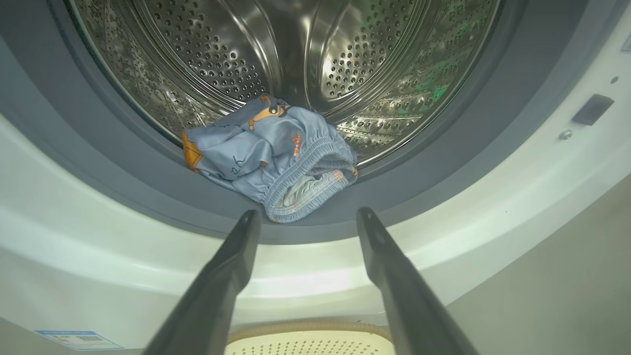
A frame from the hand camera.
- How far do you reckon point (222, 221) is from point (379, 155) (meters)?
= 0.165
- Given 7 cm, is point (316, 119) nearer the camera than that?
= No.
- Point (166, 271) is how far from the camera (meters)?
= 0.216
